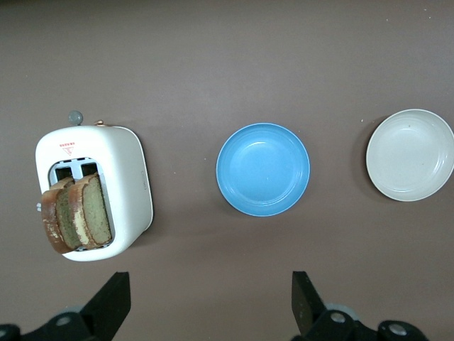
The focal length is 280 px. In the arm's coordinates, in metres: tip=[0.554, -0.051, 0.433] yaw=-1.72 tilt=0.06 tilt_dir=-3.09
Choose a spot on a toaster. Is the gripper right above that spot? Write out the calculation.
Toaster: pixel (76, 152)
Where the gripper would land: (222, 173)
Gap right in the picture ~ -0.228 m
Gap up in the picture ~ 0.059 m
Picture right, in the arm's axes = (cos(yaw), sin(yaw)) = (cos(-1.72), sin(-1.72)) = (-0.149, -0.989)
Picture up, in the arm's axes = (-sin(yaw), cos(yaw)) = (0.989, -0.149)
Move = gap right * picture right + gap up * picture up = -0.228 * (-0.149, -0.989) + 0.059 * (0.989, -0.149) = (0.092, 0.217) m
Goal = tip + move = (0.554, -0.051) + (0.092, 0.217) = (0.646, 0.166) m
Length of the move = sqrt(0.092**2 + 0.217**2) = 0.236 m
Lined up (within 0.02 m)? 0.236 >= 0.02, so no
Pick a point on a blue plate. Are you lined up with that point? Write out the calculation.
Blue plate: pixel (264, 166)
Where the gripper would land: (222, 173)
Gap right in the picture ~ 0.091 m
Gap up in the picture ~ 0.012 m
Picture right, in the arm's axes = (cos(yaw), sin(yaw)) = (cos(-1.72), sin(-1.72)) = (-0.149, -0.989)
Picture up, in the arm's axes = (-sin(yaw), cos(yaw)) = (0.989, -0.149)
Move = gap right * picture right + gap up * picture up = 0.091 * (-0.149, -0.989) + 0.012 * (0.989, -0.149) = (-0.002, -0.092) m
Goal = tip + move = (0.554, -0.051) + (-0.002, -0.092) = (0.552, -0.143) m
Length of the move = sqrt((-0.002)**2 + (-0.092)**2) = 0.092 m
Lined up (within 0.02 m)? 0.092 >= 0.02, so no
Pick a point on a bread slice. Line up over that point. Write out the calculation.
Bread slice: pixel (55, 213)
Where the gripper would land: (222, 173)
Gap right in the picture ~ -0.232 m
Gap up in the picture ~ -0.023 m
Picture right, in the arm's axes = (cos(yaw), sin(yaw)) = (cos(-1.72), sin(-1.72)) = (-0.149, -0.989)
Picture up, in the arm's axes = (-sin(yaw), cos(yaw)) = (0.989, -0.149)
Move = gap right * picture right + gap up * picture up = -0.232 * (-0.149, -0.989) + (-0.023) * (0.989, -0.149) = (0.012, 0.233) m
Goal = tip + move = (0.554, -0.051) + (0.012, 0.233) = (0.566, 0.182) m
Length of the move = sqrt(0.012**2 + 0.233**2) = 0.233 m
Lined up before moving (within 0.02 m)? 0.233 >= 0.02, so no
